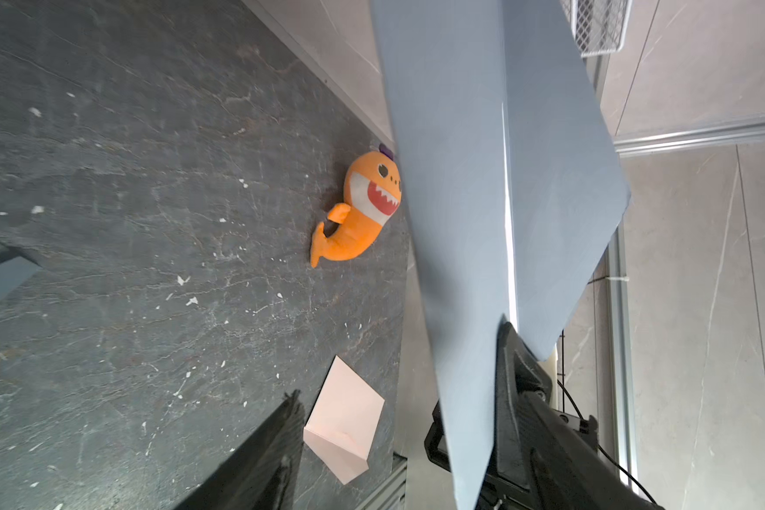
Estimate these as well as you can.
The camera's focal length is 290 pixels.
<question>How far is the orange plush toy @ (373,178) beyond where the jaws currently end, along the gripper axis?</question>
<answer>Around 43.4 cm forward.</answer>
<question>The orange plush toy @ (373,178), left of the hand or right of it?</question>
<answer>I'd say left.</answer>
